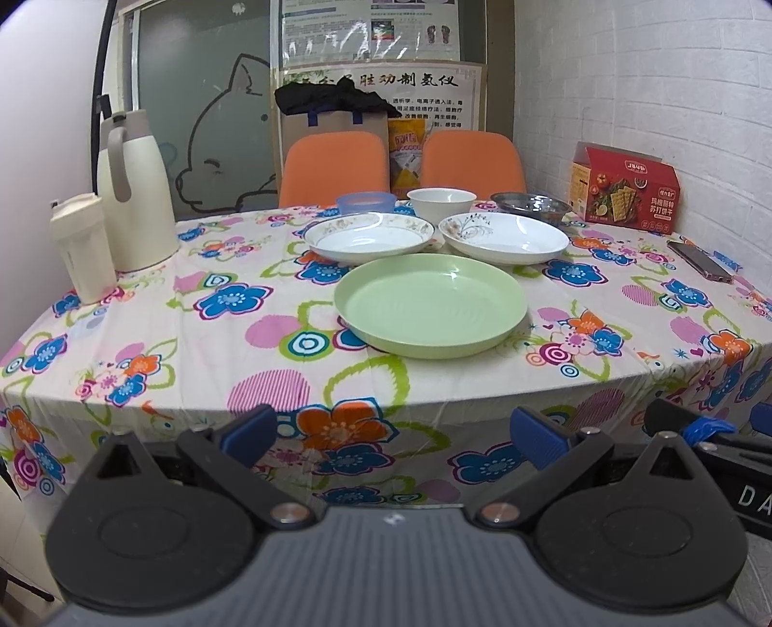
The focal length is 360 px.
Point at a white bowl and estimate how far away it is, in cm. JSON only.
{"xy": [433, 203], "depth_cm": 53.5}
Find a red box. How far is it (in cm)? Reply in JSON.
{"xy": [620, 188], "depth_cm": 58.9}
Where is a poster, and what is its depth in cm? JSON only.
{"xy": [320, 31], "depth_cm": 117.6}
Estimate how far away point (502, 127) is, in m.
1.472
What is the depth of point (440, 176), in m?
1.118
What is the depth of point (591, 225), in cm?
61.7
